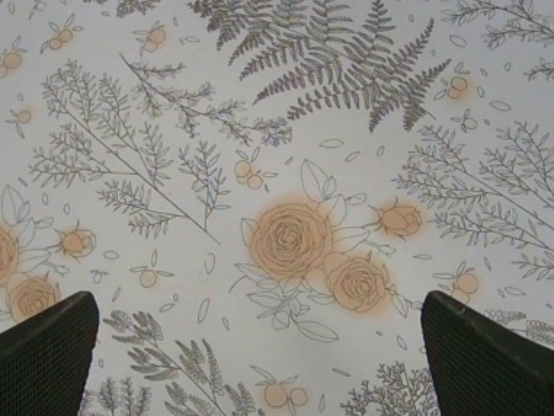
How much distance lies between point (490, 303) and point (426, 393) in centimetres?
5.3

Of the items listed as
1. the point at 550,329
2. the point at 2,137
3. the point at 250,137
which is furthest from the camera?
the point at 2,137

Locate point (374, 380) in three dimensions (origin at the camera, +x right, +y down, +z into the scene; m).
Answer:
(0.046, 0.081, 0.266)

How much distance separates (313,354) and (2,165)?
21.0 cm

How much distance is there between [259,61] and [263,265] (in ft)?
0.396

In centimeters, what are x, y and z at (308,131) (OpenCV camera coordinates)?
(1.7, -4.1, 31.3)

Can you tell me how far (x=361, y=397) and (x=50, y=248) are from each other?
183 millimetres

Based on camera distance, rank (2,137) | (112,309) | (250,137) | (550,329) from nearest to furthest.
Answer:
(550,329) → (112,309) → (250,137) → (2,137)

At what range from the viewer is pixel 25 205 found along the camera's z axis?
0.320m

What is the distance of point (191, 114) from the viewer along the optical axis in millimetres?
326

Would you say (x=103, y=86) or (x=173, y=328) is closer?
(x=173, y=328)

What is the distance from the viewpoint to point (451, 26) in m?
0.324

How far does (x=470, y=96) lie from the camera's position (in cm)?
30.8

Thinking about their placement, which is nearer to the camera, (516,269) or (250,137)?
(516,269)

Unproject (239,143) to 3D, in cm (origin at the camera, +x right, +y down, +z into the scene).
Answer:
(-2.1, -3.5, 31.6)

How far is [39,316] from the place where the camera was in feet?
0.401

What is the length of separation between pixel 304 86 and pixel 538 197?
0.445ft

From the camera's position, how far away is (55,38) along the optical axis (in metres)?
0.357

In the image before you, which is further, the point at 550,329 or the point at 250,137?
the point at 250,137

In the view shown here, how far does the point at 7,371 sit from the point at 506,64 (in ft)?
0.966

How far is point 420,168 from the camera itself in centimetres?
29.8

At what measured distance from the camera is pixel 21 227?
1.035ft

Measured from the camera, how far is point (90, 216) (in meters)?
0.312
